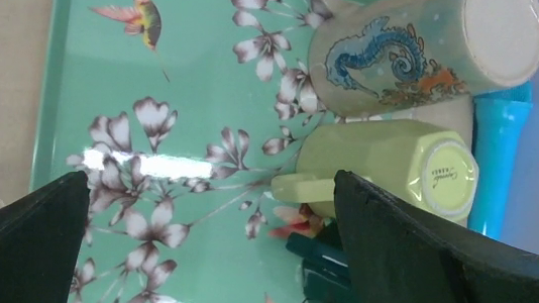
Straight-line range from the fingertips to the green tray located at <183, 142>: 18 cm.
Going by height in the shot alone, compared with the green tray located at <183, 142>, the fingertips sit lower.
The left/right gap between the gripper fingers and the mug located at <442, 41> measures 14 cm right.
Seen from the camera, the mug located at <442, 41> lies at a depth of 25 cm.
